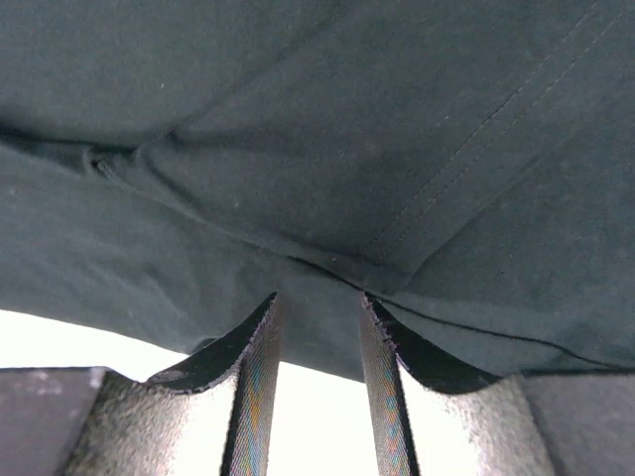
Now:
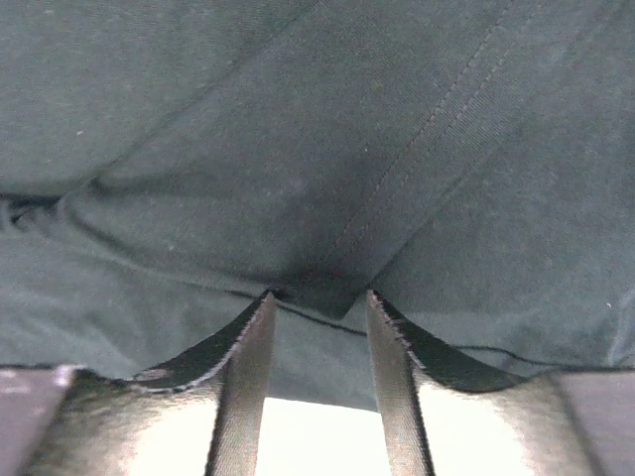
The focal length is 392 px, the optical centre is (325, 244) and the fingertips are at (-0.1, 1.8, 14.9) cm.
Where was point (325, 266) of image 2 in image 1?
[385, 238]
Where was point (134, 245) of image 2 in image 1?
[202, 198]
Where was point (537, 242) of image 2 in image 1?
[611, 230]
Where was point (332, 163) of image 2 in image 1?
[410, 129]
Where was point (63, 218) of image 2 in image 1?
[138, 166]
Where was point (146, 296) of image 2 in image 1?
[205, 250]
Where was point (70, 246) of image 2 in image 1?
[142, 194]
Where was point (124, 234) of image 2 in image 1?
[194, 186]
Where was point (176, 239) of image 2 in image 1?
[242, 196]
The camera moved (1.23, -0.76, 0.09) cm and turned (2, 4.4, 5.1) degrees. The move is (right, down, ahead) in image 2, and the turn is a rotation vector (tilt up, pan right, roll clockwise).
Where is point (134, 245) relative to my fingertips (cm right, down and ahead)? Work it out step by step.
In image 1: (202, 198)
Lens distortion: small
With the camera's turn undone = (202, 198) rotated by (-2, -4.4, -5.1) degrees = (165, 223)
Shift in x = 165 - 134 = 31 px
Pixels from centre = 165 - 325 = -160 px
Depth = (focal length * move right - pixels from centre * move ahead) / shift = (392 * 1.23 - (-160) * 0.09) / 31 = (482.16 - (-14.4)) / 31 = 496.56 / 31 = 16.0 cm
Right of the camera = (x - centre x) * depth / focal length = (134 - 325) * 16.0 / 392 = -7.8 cm
Down from the camera = (y - centre y) * depth / focal length = (245 - 244) * 16.0 / 392 = 0.0 cm
Offset = (right, down, depth) - fingertips = (-7.8, 0.0, 16.0) - (-0.1, 1.8, 14.9) = (-7.7, -1.8, 1.1) cm
Is that point where the fingertips would close? no
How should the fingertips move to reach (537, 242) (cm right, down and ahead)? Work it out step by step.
In image 1: (611, 230)
Lens distortion: small, but the shift is too small to rely on once the turn is undone
Depth by eye ~ 14.7 cm
Right of the camera = (x - centre x) * depth / focal length = (537 - 325) * 14.7 / 392 = 7.9 cm
Down from the camera = (y - centre y) * depth / focal length = (242 - 244) * 14.7 / 392 = -0.1 cm
Offset = (right, down, depth) - fingertips = (7.9, -0.1, 14.7) - (-0.1, 1.8, 14.9) = (8.0, -1.9, -0.2) cm
Is that point where the fingertips would close? no
